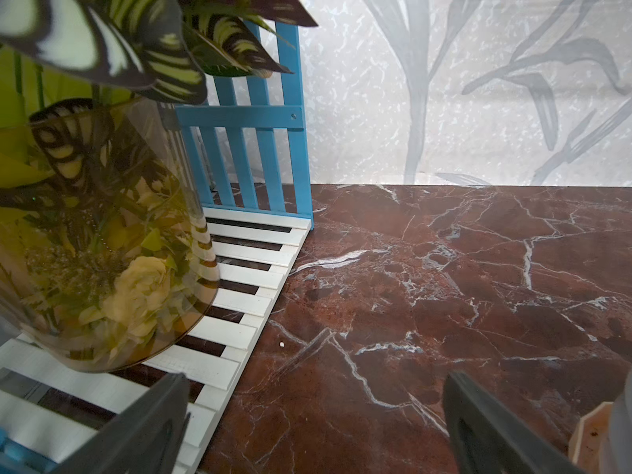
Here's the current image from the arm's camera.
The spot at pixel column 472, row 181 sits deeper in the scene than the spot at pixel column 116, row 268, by 28.4 cm.
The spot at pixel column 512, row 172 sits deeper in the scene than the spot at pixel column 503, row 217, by 8.8 cm.
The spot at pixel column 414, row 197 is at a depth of 40.9 cm.
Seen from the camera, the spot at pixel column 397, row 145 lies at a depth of 44.3 cm.
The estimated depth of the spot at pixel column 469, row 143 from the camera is 42.9 cm.
